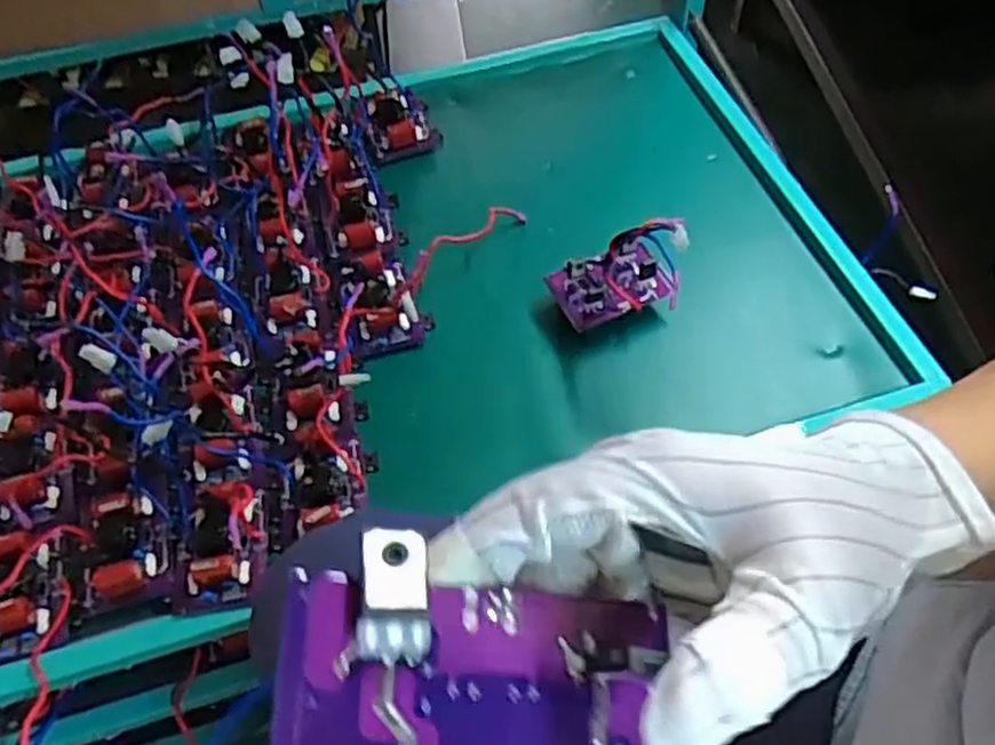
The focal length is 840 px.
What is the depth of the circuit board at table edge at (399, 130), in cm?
86.0
